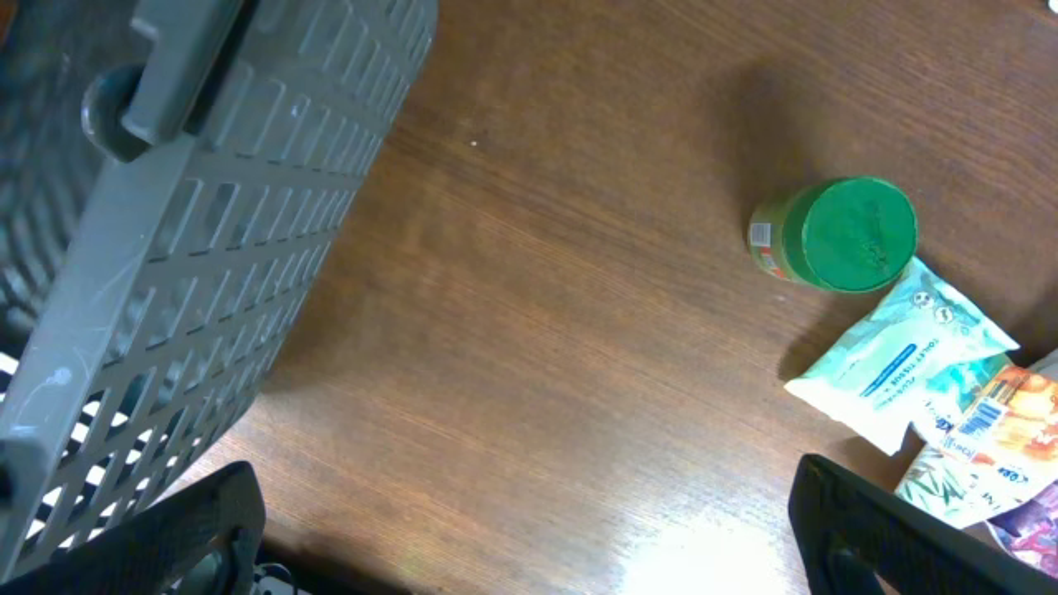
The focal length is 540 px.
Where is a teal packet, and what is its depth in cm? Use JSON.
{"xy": [928, 333], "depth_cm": 34.4}
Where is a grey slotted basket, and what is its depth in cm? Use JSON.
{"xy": [210, 220], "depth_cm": 17.4}
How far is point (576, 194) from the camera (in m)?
0.380
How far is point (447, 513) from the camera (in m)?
0.415
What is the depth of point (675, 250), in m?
0.385
